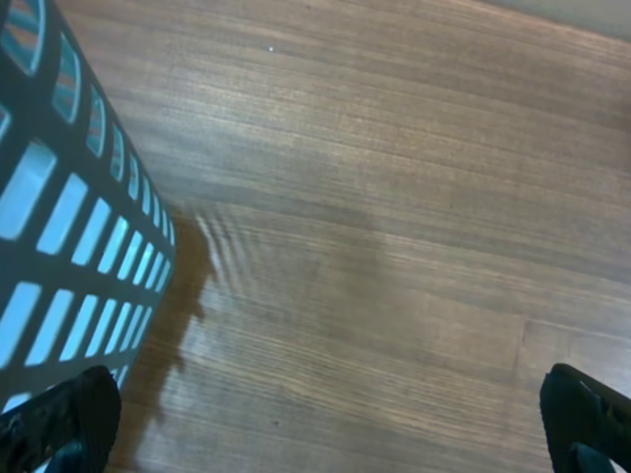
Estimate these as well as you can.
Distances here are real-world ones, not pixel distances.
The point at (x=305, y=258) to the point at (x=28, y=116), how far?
22.9 centimetres

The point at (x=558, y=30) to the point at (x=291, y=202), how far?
30.1 centimetres

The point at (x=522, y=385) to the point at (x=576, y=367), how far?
4.5 centimetres

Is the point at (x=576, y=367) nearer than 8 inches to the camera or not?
no

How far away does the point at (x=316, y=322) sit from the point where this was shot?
31.6 centimetres

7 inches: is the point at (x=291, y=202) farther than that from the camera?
yes

